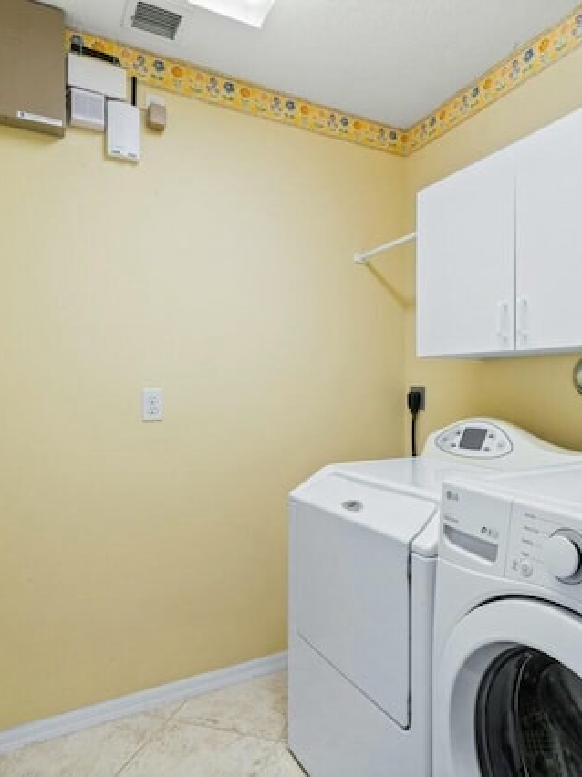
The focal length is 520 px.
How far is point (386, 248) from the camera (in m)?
2.43
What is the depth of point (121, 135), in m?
1.89
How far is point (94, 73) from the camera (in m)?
1.84
